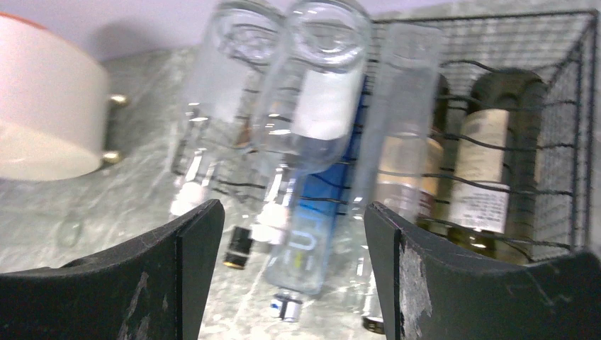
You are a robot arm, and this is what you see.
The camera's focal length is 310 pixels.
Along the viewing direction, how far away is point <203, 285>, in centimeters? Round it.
Around 12 centimeters
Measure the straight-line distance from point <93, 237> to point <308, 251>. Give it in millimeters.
Around 404 millimeters
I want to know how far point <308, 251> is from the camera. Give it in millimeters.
Around 410 millimeters
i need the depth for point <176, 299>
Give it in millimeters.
Around 97 millimeters
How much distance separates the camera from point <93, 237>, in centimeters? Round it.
Around 54 centimeters
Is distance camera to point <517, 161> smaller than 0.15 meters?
No
